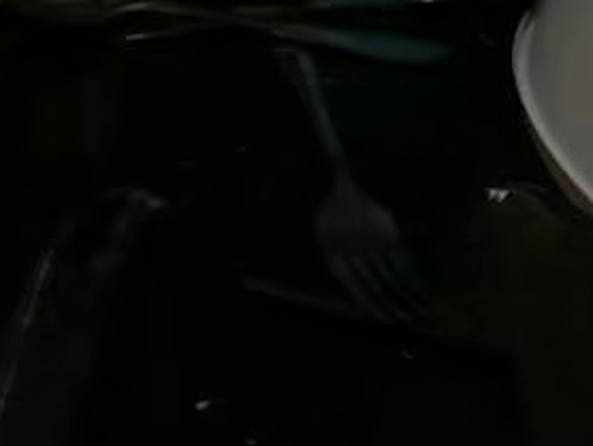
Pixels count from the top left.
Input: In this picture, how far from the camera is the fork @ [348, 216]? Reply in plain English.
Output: The fork @ [348, 216] has a depth from the camera of 26.7 cm.
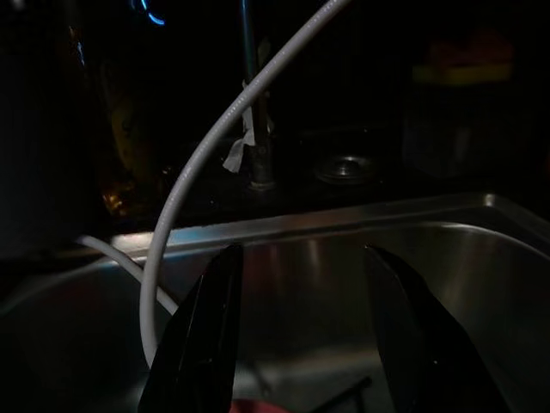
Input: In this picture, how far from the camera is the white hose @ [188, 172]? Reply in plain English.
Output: The white hose @ [188, 172] has a depth from the camera of 25.6 cm.
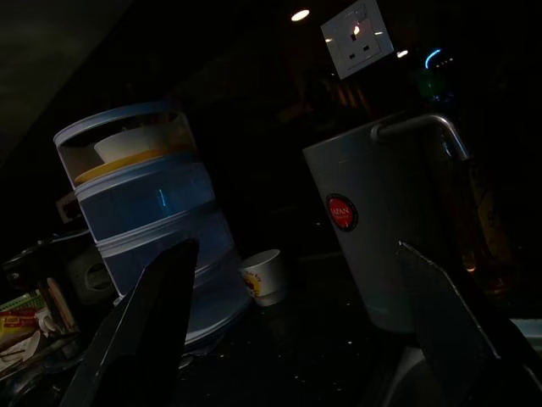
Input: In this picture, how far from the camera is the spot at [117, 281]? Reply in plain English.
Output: The spot at [117, 281] has a depth from the camera of 58.8 cm.
